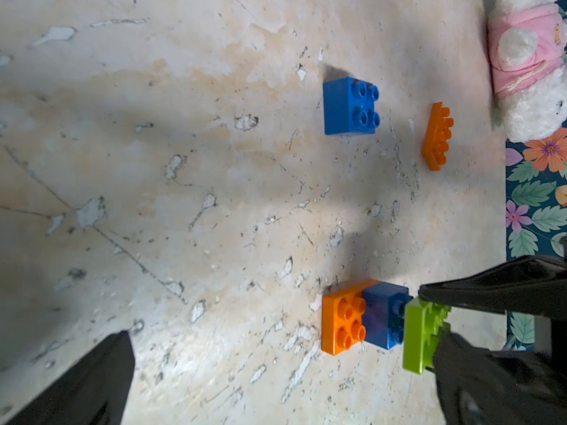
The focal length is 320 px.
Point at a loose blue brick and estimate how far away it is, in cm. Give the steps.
Position in the image: (349, 105)
Opposite edges: (350, 77), (352, 133)
Apparent size = sqrt((352 - 350)^2 + (133 - 77)^2) = 56 px
True size ≈ 3.2 cm
Depth = focal length * true size / apparent size = 320 * 3.2 / 56 = 18.3 cm
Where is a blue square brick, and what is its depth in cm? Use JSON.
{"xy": [384, 316], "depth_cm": 19.9}
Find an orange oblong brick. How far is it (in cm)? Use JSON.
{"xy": [342, 318], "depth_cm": 19.5}
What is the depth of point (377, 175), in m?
0.256
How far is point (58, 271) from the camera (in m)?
0.103
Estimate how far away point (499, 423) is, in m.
0.072
